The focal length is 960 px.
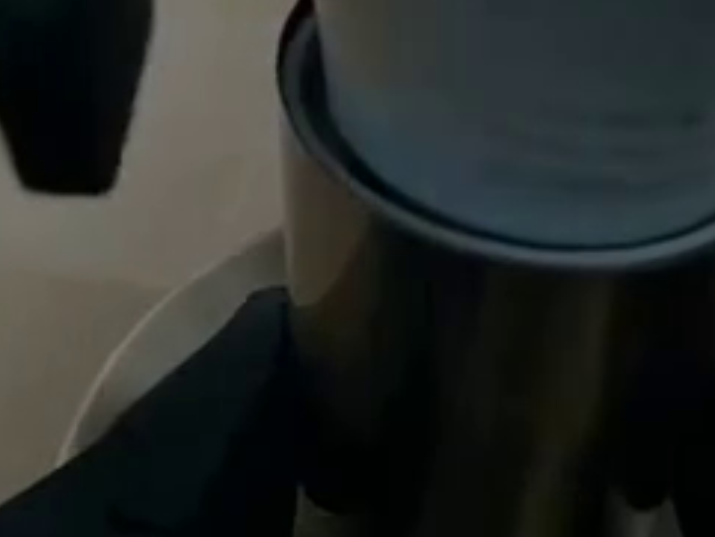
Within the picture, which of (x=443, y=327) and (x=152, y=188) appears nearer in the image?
(x=443, y=327)

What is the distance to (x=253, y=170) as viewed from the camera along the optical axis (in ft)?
0.564

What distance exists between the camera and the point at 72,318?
0.151 m

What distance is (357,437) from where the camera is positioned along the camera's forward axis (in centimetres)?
8.5

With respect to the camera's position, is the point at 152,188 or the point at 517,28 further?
the point at 152,188

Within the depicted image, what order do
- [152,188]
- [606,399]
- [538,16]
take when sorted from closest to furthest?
[538,16], [606,399], [152,188]

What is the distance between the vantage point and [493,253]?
6.4 centimetres

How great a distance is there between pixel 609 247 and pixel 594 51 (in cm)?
1.5

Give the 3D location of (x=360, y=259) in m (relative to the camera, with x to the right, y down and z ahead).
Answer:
(0.000, -0.001, 0.070)

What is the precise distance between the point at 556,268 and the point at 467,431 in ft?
0.062

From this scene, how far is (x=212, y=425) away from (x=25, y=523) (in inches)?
0.66

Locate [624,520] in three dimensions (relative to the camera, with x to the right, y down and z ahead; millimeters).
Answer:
(25, 23, 90)

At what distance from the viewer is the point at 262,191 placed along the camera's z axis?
0.169 meters

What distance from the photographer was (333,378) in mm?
83

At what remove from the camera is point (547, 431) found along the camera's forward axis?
7.6 cm

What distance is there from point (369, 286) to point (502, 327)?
0.034ft

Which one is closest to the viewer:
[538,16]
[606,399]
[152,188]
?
[538,16]

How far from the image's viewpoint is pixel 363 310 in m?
0.073

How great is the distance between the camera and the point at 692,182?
0.064 meters

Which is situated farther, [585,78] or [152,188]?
[152,188]

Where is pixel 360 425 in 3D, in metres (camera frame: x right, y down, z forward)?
(0.000, 0.013, 0.083)

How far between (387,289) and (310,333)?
15 mm
